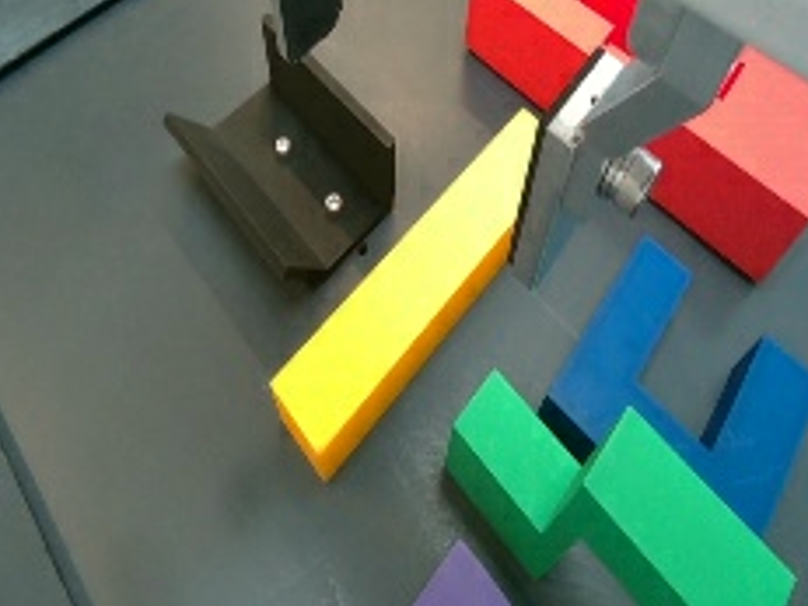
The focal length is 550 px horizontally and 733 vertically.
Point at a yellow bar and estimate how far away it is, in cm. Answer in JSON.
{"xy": [341, 383], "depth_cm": 26.5}
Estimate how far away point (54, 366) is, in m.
0.309
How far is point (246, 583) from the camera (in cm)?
26.1
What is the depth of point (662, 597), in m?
0.176
